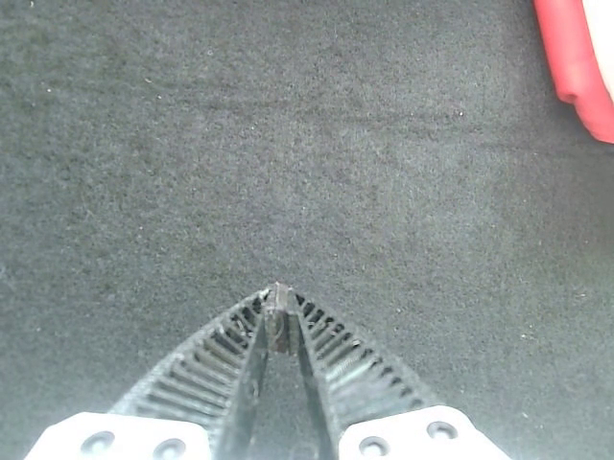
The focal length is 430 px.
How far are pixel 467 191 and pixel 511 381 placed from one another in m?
0.07

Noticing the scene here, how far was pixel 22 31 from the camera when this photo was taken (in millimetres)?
171

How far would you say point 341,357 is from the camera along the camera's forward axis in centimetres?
9.7

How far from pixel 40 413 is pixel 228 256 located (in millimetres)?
75

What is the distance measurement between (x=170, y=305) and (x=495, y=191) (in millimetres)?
126

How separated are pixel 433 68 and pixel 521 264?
8.6cm

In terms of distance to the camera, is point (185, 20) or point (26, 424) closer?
point (26, 424)

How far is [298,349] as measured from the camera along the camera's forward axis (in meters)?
0.11

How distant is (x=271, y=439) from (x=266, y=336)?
0.04 m

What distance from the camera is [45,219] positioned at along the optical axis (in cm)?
15.1

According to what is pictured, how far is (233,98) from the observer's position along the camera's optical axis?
0.17 metres

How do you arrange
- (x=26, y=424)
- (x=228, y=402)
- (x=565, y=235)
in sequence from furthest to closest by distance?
(x=565, y=235)
(x=26, y=424)
(x=228, y=402)

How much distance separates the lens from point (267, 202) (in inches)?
6.27

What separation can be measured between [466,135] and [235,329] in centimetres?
12.1

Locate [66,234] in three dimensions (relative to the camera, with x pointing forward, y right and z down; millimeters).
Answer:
(150, -81, 4)

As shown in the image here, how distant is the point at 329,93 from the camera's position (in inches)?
6.82

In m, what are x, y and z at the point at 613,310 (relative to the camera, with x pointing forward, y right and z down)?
(0.158, 0.113, 0.031)

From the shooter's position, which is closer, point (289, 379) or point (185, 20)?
point (289, 379)

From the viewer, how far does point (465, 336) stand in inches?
5.95

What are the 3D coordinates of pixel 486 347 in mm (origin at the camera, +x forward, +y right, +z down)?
(151, 64, 43)

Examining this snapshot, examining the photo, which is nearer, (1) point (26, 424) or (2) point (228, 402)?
(2) point (228, 402)

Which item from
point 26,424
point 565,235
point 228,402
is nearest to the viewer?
point 228,402

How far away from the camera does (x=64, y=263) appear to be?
14.8 centimetres
